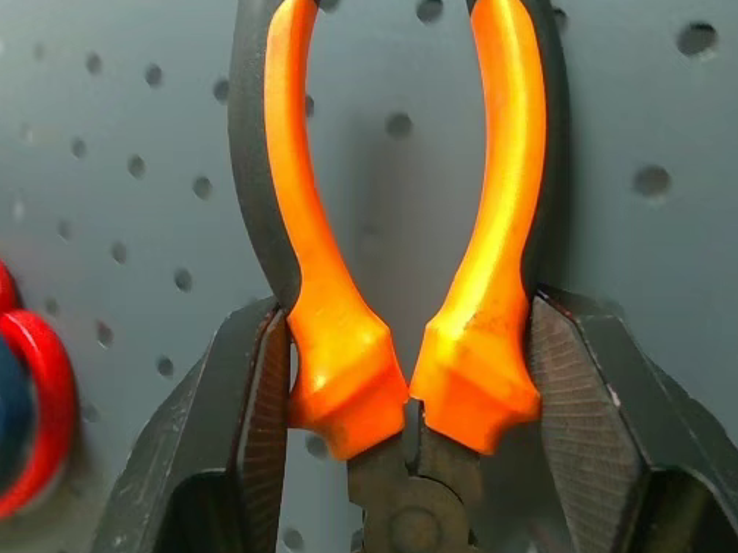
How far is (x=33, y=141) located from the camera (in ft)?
0.549

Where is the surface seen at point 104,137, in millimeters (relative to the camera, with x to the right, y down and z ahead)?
(-71, -38, 153)

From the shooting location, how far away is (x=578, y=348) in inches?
3.12

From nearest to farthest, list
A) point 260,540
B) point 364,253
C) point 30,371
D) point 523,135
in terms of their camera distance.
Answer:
1. point 260,540
2. point 523,135
3. point 364,253
4. point 30,371

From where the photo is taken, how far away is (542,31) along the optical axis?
0.093m

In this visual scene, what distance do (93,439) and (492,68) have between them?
14.2 centimetres

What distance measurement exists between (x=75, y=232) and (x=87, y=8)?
0.205ft

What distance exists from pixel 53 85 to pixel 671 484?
0.176 m

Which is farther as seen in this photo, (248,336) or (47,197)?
(47,197)

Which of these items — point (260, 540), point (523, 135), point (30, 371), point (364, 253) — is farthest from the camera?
point (30, 371)

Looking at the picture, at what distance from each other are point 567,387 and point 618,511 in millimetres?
19

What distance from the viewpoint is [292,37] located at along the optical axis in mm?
86

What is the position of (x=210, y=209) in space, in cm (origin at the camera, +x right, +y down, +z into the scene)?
(-3.8, -1.6, 13.8)

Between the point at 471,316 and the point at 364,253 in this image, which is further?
the point at 364,253

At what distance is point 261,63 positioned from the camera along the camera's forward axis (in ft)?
0.281

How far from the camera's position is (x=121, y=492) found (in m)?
0.063

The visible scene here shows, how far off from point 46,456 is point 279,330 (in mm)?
106

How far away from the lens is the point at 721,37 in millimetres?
95

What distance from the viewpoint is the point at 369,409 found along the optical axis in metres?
0.088

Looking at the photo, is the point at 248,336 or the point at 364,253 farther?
the point at 364,253

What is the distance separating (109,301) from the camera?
0.154 m

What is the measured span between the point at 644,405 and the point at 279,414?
0.048 metres

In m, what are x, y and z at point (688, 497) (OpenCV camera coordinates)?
(0.034, 0.024, 0.063)
